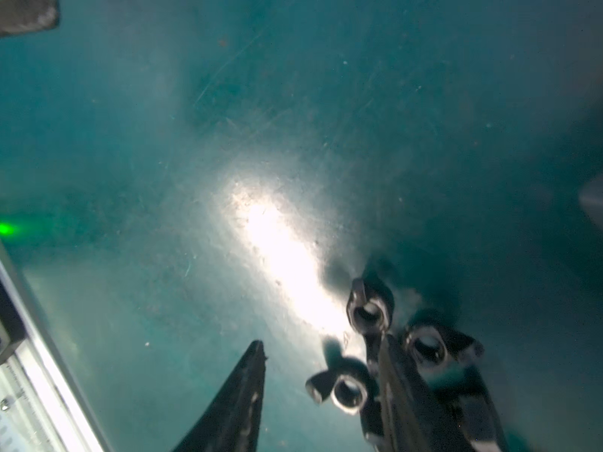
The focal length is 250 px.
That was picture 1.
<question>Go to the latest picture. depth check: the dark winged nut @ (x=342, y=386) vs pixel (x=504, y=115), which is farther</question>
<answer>the dark winged nut @ (x=342, y=386)</answer>
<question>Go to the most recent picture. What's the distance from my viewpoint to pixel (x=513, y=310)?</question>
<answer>100mm</answer>
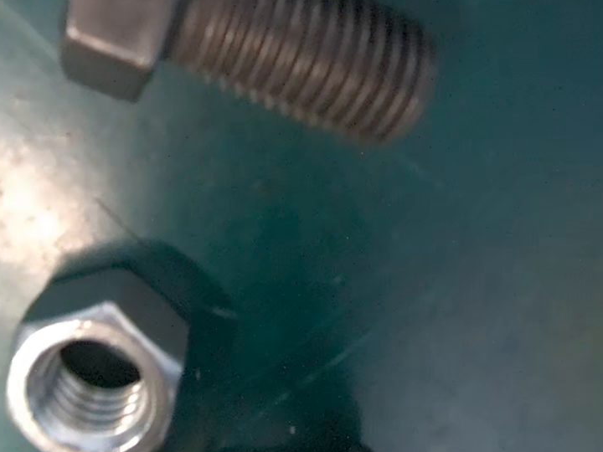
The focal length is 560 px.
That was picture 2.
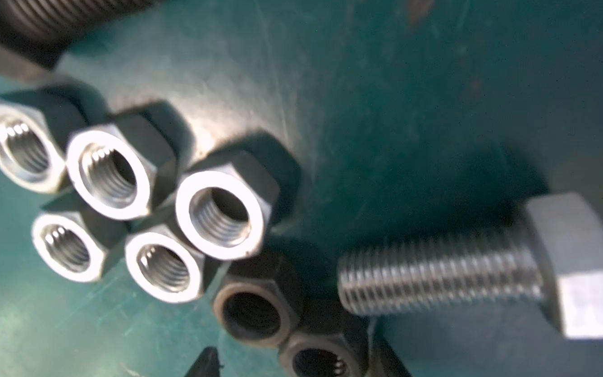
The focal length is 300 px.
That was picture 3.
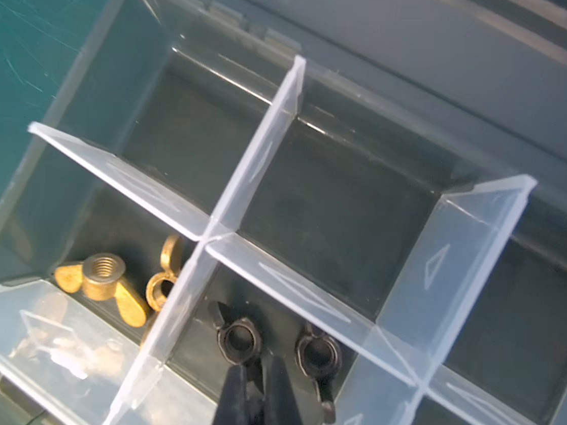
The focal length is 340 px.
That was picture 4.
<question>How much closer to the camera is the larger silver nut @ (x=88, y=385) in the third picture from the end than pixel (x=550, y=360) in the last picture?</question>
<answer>71mm</answer>
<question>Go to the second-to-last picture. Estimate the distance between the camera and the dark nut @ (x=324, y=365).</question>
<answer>89mm</answer>
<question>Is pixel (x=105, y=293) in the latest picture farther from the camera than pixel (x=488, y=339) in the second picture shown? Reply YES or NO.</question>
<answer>YES</answer>
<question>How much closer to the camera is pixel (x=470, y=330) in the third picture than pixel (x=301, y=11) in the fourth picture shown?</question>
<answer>72mm</answer>
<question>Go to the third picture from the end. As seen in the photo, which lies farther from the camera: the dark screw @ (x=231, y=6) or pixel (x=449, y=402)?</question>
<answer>pixel (x=449, y=402)</answer>
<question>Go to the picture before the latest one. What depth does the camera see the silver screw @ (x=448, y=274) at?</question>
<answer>64mm</answer>
